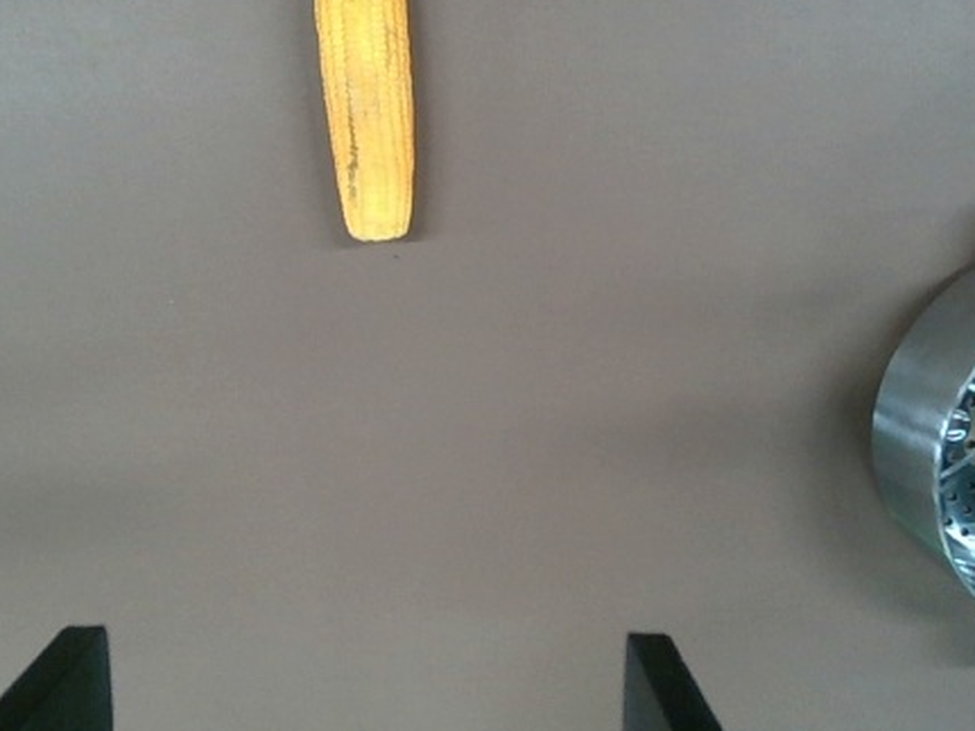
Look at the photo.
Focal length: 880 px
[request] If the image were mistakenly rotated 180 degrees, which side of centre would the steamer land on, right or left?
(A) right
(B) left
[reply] (B) left
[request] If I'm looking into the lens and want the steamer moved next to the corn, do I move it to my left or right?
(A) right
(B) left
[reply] (A) right
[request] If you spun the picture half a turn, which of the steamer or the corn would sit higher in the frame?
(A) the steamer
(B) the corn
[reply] (A) the steamer
